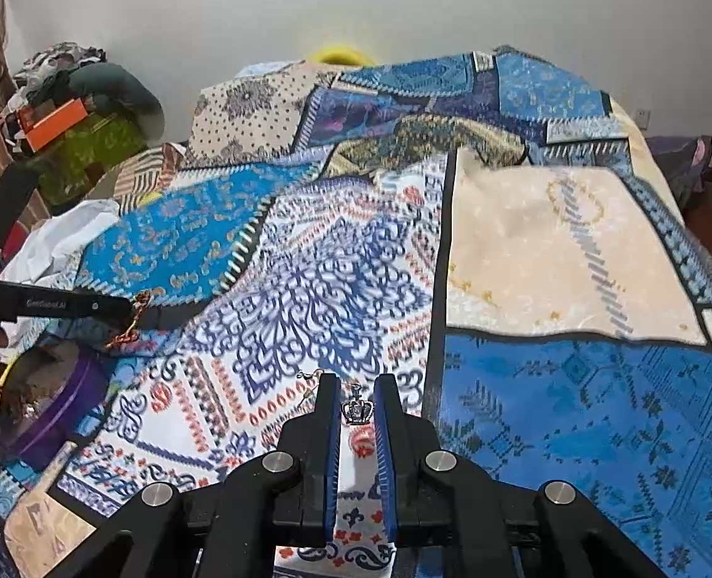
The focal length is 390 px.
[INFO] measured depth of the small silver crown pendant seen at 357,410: 0.15 m
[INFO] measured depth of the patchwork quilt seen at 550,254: 0.23 m
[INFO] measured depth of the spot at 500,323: 0.18 m
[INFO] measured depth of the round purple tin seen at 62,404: 0.19 m
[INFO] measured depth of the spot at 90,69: 1.15 m
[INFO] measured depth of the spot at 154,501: 0.06 m
